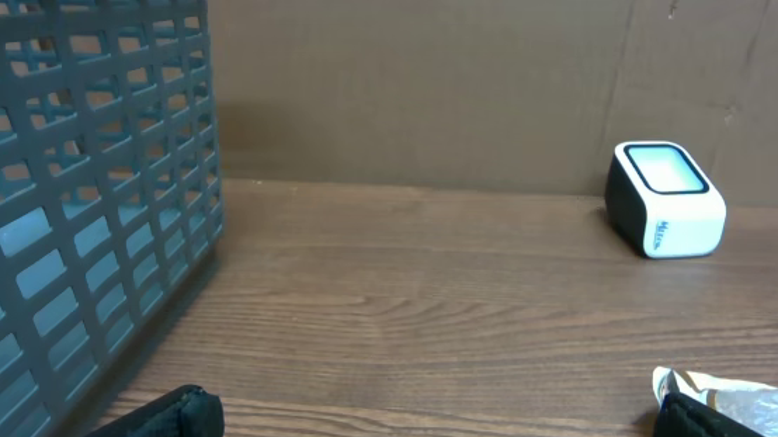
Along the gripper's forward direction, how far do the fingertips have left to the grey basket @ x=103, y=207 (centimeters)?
About 16.2cm, forward only.
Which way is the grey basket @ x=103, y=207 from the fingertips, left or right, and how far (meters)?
Close to 0.181m left.
